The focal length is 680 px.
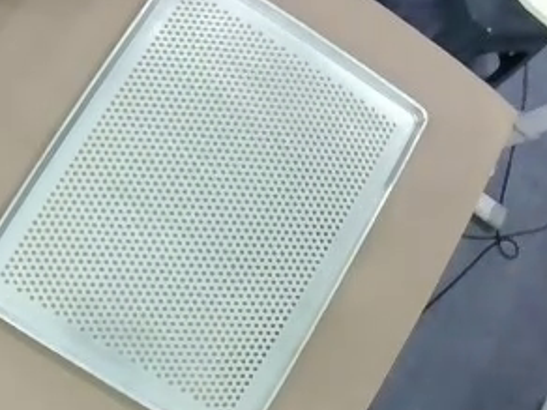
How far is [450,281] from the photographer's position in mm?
1661

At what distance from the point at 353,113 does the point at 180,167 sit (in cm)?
18.9

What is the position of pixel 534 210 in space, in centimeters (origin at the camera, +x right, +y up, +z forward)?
(71.1, -0.5, 175.6)

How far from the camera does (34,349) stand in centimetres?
58.8

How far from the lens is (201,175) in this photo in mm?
650

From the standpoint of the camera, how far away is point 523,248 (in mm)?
1732

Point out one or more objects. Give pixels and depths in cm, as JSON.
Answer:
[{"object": "perforated metal tray", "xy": [203, 195], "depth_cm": 64.8}]

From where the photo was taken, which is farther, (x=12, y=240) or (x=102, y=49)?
(x=102, y=49)

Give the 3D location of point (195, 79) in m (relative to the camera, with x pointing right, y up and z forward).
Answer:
(-0.074, 0.125, 0.661)

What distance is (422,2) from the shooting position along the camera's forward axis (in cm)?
171.3

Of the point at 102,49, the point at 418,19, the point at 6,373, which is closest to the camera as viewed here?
the point at 6,373

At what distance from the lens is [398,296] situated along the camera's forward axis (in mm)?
688

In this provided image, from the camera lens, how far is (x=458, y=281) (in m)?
1.67

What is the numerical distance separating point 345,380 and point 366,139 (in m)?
0.25

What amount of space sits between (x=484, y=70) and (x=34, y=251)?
4.675 feet

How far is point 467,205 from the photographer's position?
72.4 centimetres

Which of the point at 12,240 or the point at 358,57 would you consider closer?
the point at 12,240

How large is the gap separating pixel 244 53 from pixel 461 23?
2.659ft
